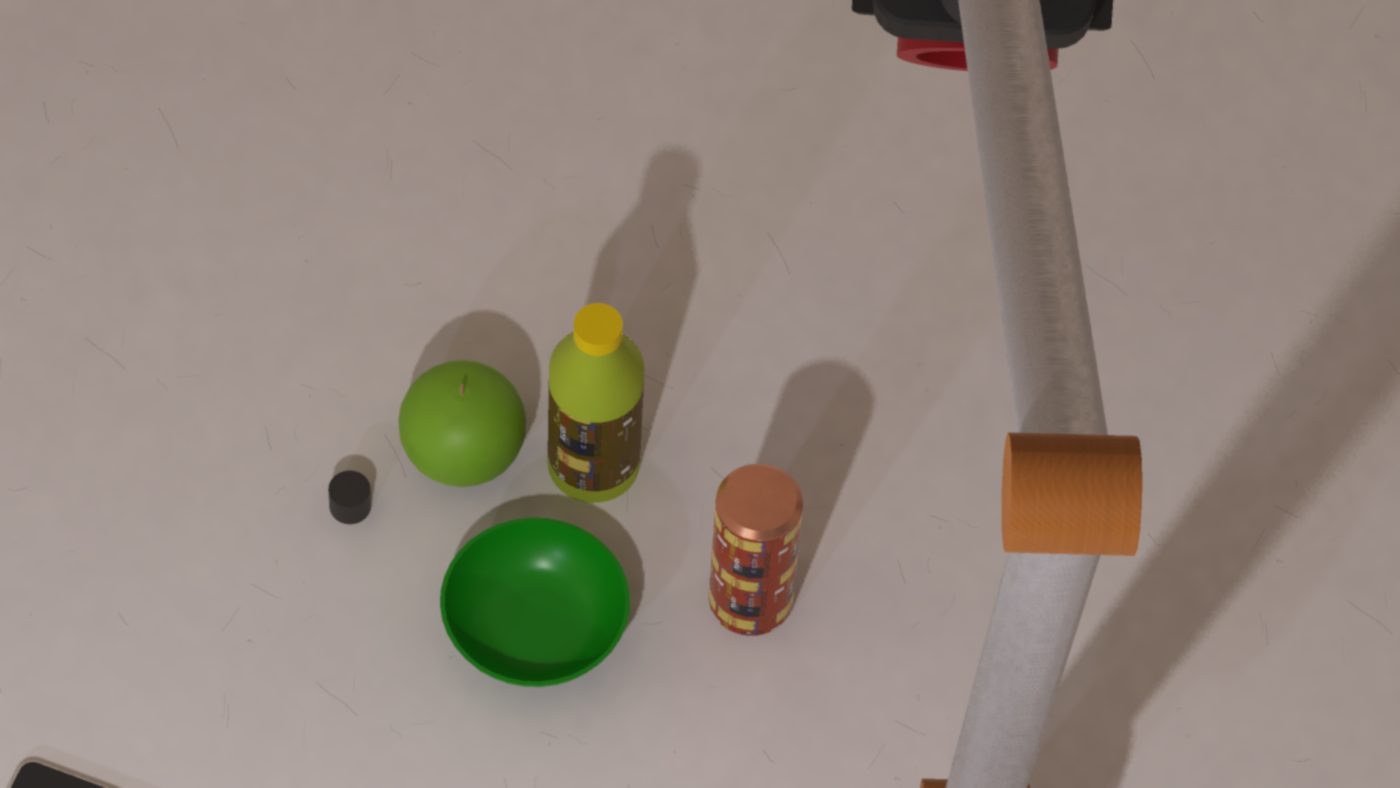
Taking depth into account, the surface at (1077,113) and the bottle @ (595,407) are 0.5 m apart.
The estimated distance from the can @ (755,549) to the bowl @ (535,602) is 0.2 m.
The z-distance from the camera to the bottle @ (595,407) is 3.2 m.
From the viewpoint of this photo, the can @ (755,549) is 3.1 m away.
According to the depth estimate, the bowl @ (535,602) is 3.2 m from the camera.
